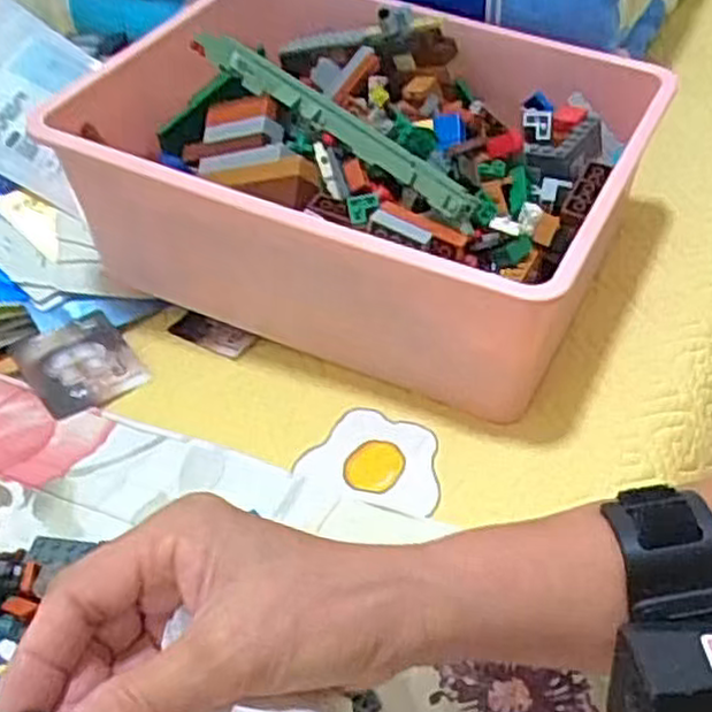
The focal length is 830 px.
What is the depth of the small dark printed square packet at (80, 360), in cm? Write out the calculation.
Edge pixels: (32, 389), (127, 341)
True size ≈ 6.3 cm
Size in the image = √((127 - 32)² + (389 - 341)²) = 106 px
Depth = focal length · true size / size in the image = 830 · 6.3 / 106 = 49.3 cm
